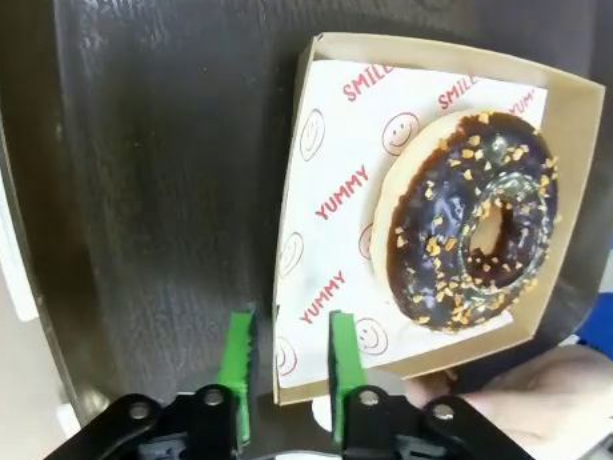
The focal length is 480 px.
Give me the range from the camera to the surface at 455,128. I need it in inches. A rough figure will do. 6
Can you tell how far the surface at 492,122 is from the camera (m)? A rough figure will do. 0.16
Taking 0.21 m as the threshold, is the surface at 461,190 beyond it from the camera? No
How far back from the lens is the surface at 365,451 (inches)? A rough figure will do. 3
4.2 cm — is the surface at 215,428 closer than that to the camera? No
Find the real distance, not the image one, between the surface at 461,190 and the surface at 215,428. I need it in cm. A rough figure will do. 11
